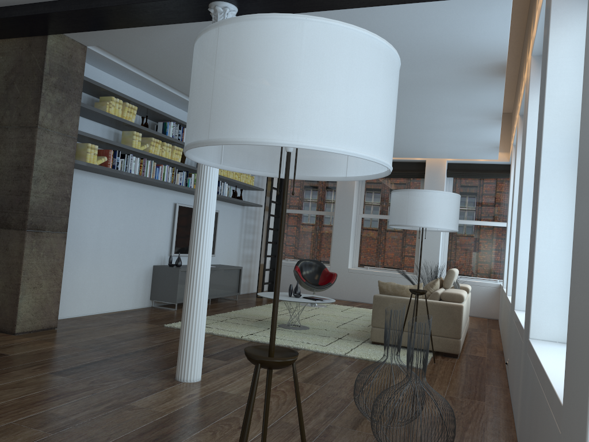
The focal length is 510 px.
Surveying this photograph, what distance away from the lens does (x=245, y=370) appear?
4278 mm

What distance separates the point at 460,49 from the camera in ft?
15.3

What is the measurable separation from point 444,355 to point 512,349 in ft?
4.19

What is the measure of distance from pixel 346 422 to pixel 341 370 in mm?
1360

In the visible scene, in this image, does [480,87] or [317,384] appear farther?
[480,87]

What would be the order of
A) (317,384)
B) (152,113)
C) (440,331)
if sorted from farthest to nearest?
(152,113)
(440,331)
(317,384)

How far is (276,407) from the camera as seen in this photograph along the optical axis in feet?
11.2

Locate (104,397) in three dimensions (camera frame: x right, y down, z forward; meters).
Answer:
(-1.23, 1.14, 3.29)

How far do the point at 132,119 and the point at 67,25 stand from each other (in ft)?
5.59

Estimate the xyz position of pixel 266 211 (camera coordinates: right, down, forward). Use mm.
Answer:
(-541, -184, 9890)

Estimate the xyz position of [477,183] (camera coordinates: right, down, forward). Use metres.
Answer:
(3.67, -0.76, 10.24)

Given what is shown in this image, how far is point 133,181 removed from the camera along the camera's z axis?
680cm

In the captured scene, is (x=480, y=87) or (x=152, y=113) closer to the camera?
(x=480, y=87)

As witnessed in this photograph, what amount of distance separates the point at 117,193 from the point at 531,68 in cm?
498

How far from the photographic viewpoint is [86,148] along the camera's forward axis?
5634 millimetres

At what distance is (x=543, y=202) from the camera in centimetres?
292

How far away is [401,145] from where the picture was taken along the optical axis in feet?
29.9

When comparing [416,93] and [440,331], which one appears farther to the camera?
[416,93]

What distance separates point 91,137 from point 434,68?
12.2ft

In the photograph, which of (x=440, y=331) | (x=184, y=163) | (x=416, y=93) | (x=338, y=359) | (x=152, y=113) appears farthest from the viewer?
(x=184, y=163)

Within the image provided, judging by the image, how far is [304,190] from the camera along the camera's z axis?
1156cm

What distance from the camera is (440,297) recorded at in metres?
5.89

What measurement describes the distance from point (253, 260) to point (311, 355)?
5640 mm
